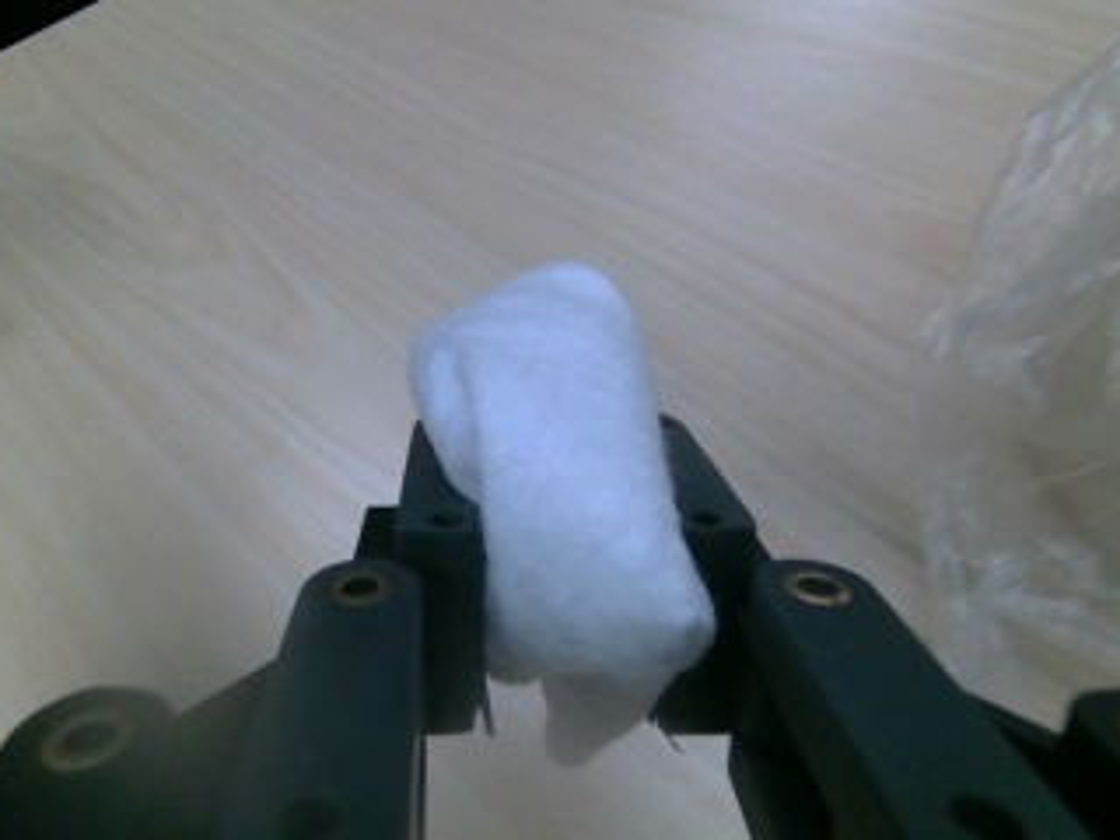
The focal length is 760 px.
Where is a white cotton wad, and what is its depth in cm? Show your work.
Position in the image: (533, 400)
Opposite edges: (485, 535), (671, 485)
Size in the image = sqrt((671 - 485)^2 + (535 - 485)^2) = 193 px
Physical size: about 2.1 cm
Depth = focal length * physical size / size in the image = 760 * 2.1 / 193 = 8.3 cm
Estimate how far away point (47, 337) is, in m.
0.279
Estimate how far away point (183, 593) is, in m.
0.214
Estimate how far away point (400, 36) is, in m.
0.366
